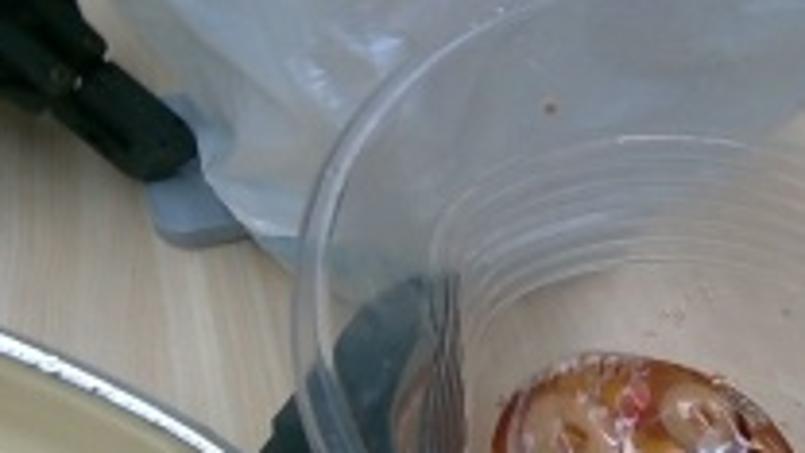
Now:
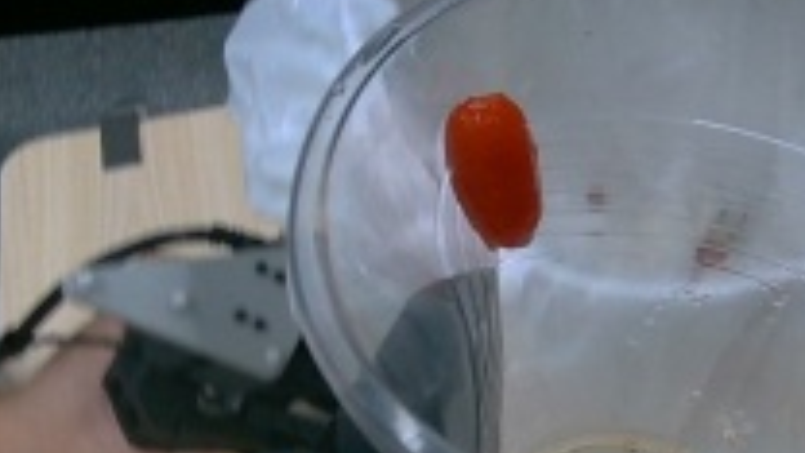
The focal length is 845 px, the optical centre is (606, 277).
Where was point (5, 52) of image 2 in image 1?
out of view
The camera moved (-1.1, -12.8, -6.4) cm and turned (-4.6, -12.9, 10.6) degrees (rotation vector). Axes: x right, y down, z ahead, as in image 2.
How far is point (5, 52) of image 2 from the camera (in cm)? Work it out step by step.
Match in image 1: out of view, so can't triangulate
Depth by eye ~ 146.9 cm
